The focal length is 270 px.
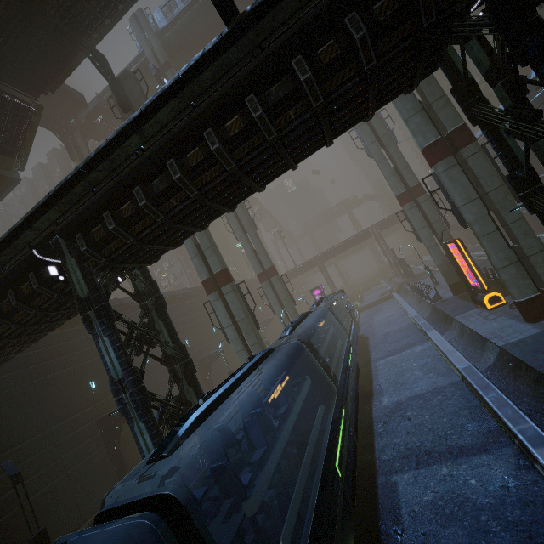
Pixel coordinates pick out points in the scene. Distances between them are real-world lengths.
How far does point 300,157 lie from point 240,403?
8.20 meters

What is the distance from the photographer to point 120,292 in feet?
194

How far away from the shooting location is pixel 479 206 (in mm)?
13570

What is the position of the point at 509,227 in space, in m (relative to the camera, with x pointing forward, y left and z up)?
(13.28, -11.60, 2.18)

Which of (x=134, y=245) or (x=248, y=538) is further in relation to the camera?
(x=134, y=245)

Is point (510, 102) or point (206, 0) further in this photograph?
point (206, 0)

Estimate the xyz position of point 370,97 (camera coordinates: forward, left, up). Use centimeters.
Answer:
(705, -254, 453)

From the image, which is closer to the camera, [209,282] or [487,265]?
[209,282]

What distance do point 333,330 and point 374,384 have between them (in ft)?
13.9

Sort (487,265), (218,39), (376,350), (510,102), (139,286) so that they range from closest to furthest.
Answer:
1. (218,39)
2. (510,102)
3. (139,286)
4. (376,350)
5. (487,265)

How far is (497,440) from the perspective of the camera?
9.26 meters

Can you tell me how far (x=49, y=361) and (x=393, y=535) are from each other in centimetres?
2174

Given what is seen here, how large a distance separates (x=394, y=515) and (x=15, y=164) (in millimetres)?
33447

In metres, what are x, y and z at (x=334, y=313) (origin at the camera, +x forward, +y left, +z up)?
(22.77, -5.23, -3.45)

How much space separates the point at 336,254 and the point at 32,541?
5680 centimetres

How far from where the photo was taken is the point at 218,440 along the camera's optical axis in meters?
6.93

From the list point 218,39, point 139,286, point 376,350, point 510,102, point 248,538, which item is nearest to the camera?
point 218,39

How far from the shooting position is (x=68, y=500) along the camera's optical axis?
53.4ft

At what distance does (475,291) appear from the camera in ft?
63.0

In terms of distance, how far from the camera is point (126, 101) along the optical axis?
20.0 m

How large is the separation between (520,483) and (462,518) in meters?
1.93

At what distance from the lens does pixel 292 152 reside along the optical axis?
802cm

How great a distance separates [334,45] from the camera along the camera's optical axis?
19.9 ft
